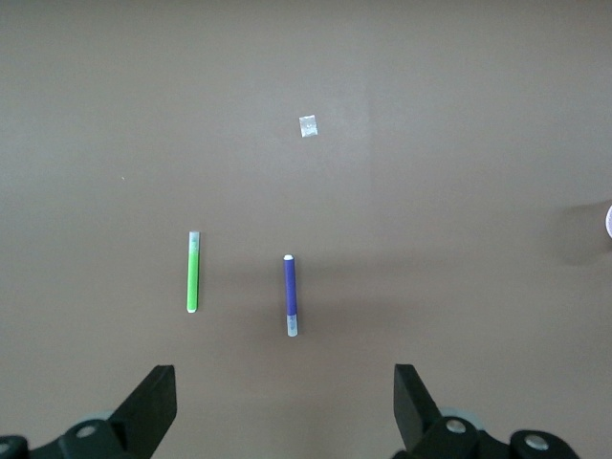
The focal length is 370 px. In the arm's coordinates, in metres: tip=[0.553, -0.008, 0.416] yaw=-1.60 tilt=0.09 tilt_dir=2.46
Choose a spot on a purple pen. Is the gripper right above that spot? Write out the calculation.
Purple pen: at (290, 296)
Spot straight below the gripper: (316, 231)
Offset right in the image ≈ -0.043 m
Offset up in the image ≈ -0.103 m
Image right, in the arm's axes = (cos(yaw), sin(yaw)) = (cos(-1.60), sin(-1.60)) = (-0.029, -1.000)
Image up, in the arm's axes = (-sin(yaw), cos(yaw)) = (1.000, -0.029)
Move = offset right * image right + offset up * image up = -0.043 * (-0.029, -1.000) + (-0.103) * (1.000, -0.029) = (-0.102, 0.046) m
Goal = tip + move = (0.553, -0.008) + (-0.102, 0.046) = (0.451, 0.038) m
Length of the move = sqrt((-0.102)^2 + 0.046^2) = 0.112 m
Lined up (within 0.02 m)? 0.112 >= 0.02, so no
